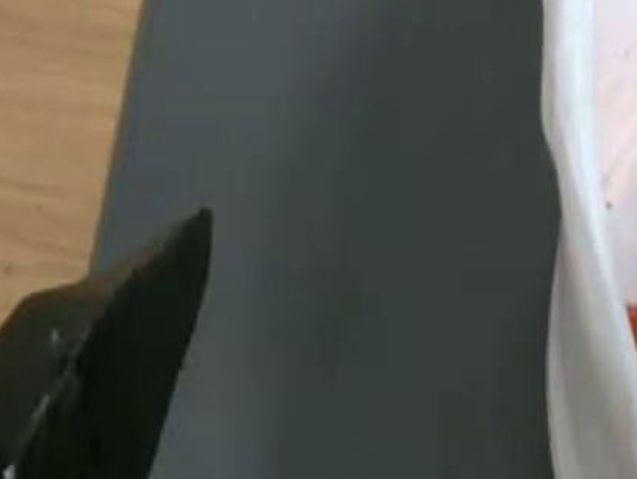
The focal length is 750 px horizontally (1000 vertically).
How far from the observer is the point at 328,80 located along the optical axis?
0.238m

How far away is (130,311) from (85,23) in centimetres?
16.2

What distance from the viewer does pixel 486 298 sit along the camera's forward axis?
0.690ft

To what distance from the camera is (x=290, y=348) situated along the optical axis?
20.7 centimetres

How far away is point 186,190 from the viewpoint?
0.739 feet

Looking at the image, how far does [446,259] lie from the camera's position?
215 mm

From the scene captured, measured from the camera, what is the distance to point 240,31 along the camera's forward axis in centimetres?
24.6

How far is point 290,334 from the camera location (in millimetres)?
209

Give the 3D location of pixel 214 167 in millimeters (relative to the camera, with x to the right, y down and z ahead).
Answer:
(-29, -16, 228)

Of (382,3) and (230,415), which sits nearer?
(230,415)

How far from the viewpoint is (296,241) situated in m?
0.218

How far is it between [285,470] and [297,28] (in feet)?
0.354

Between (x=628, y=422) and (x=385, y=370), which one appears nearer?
(x=628, y=422)

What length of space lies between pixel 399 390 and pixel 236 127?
7.9 cm

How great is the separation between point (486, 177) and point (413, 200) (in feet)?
0.078

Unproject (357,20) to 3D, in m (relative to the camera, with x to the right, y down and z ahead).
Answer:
(0.014, -0.053, 0.247)

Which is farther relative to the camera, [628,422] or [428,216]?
[428,216]

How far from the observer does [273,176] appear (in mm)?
226

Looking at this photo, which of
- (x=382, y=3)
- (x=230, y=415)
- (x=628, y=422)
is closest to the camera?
(x=628, y=422)

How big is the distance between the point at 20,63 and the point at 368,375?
13.0cm

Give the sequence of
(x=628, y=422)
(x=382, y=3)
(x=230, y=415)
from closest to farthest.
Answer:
(x=628, y=422)
(x=230, y=415)
(x=382, y=3)

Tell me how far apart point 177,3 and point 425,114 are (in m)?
0.084

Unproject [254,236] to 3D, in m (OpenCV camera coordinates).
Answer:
(-0.017, -0.001, 0.219)
